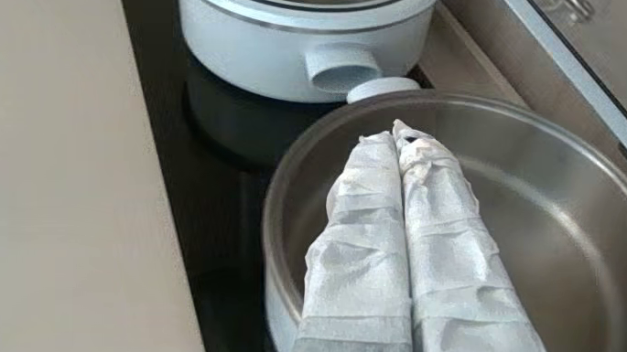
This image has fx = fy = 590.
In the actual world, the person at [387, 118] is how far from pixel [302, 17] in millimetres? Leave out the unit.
person not visible
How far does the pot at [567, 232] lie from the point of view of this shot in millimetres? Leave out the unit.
551
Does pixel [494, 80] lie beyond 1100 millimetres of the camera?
no
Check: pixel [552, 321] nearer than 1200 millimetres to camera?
yes
